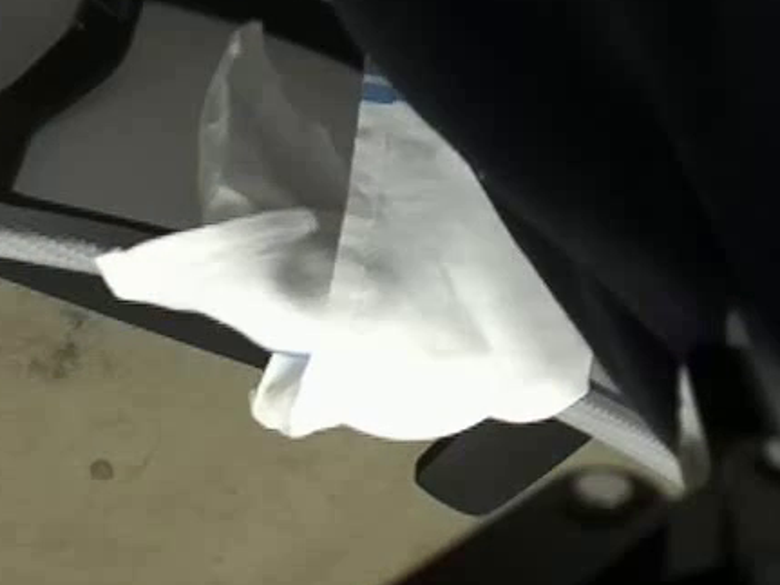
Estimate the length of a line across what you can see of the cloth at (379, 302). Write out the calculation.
Actual size ≈ 17.3 cm
Edge pixels: (200, 142), (512, 421)
Apparent size = √((512 − 200)² + (421 − 142)²) = 419 px
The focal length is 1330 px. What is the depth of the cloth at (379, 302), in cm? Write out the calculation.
Depth = focal length × actual size ÷ apparent size = 1330 × 17.3 ÷ 419 = 54.9 cm
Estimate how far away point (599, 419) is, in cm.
59.1
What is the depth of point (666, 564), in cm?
12.0
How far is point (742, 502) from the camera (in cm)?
12.3
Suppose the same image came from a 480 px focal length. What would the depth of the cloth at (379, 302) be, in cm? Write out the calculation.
Depth = focal length × actual size ÷ apparent size = 480 × 17.3 ÷ 419 = 19.8 cm
